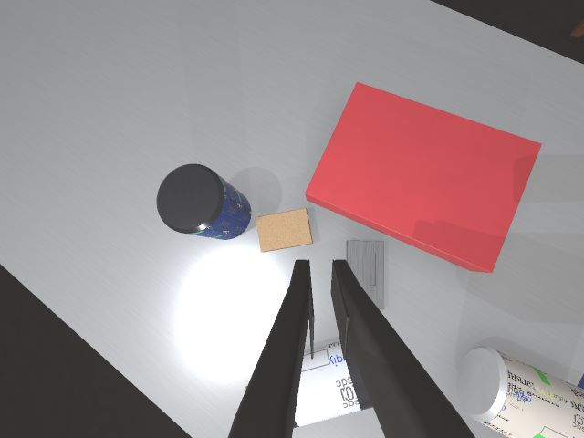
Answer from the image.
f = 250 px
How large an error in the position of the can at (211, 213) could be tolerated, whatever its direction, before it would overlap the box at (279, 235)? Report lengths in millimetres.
12
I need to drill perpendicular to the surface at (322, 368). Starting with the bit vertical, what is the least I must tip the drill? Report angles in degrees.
42
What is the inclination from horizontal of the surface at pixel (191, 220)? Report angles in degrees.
0
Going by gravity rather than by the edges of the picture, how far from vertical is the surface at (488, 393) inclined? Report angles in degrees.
0
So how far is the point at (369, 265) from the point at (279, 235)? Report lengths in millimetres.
119
